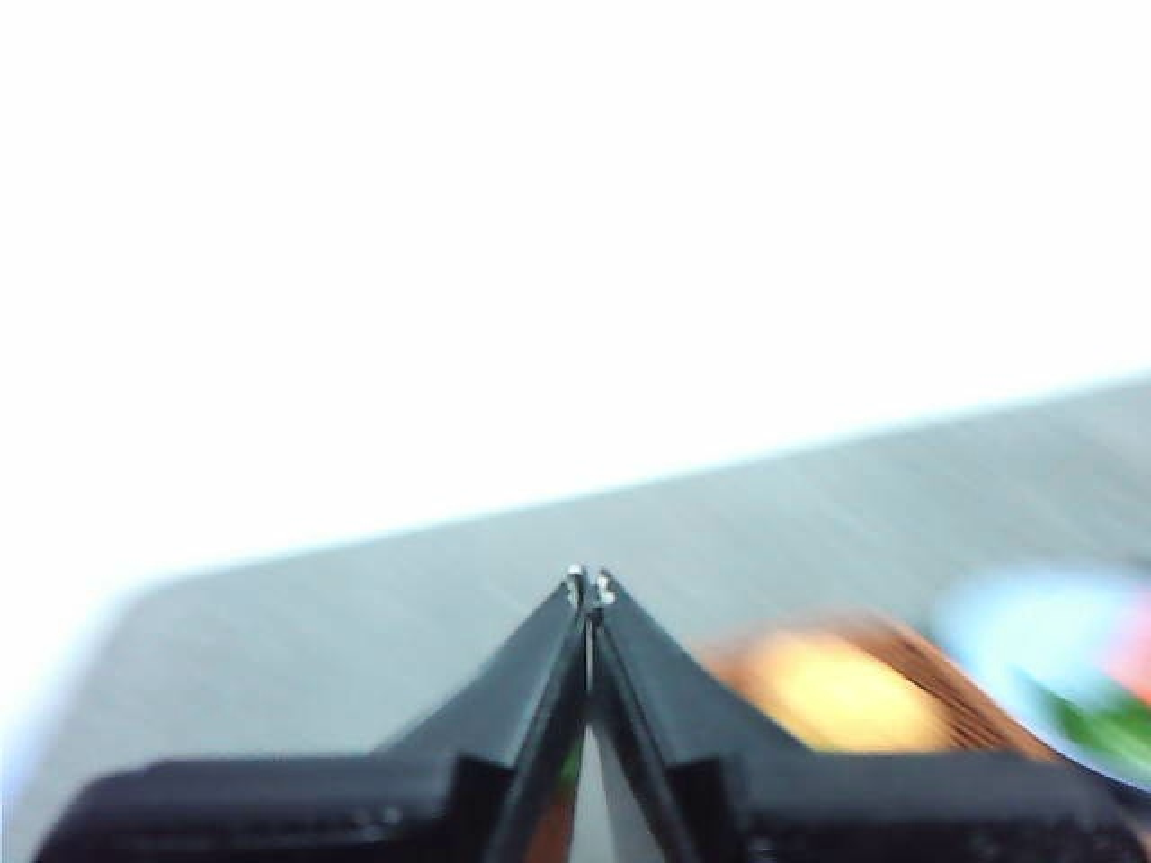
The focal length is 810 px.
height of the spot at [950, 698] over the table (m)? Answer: 0.04 m
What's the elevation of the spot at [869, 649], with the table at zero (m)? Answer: 0.04 m
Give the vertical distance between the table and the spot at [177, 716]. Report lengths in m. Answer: 0.00 m
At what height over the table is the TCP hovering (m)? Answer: 0.25 m
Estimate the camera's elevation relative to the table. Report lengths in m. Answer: 0.31 m
